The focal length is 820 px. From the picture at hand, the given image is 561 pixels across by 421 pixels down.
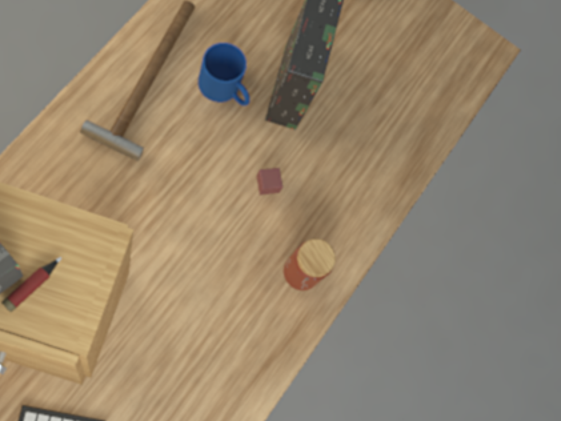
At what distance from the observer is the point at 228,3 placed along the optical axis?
1541mm

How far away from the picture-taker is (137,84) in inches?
56.45

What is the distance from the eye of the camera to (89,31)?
84.92 inches

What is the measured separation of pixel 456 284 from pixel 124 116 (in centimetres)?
110.1

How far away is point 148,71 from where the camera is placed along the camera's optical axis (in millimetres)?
1442

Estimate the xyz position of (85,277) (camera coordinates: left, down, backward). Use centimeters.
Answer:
(25.2, 8.7, -106.1)

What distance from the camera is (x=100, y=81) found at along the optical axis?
1.446 meters

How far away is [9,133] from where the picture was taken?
6.680ft

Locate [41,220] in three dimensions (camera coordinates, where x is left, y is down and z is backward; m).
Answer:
(0.313, 0.013, -1.071)

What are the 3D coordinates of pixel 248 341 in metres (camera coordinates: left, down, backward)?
(0.053, 0.217, -1.368)

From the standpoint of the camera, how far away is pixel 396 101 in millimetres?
1551

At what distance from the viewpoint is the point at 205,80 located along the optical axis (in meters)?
1.423

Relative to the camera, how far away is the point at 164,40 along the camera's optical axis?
1.466 meters
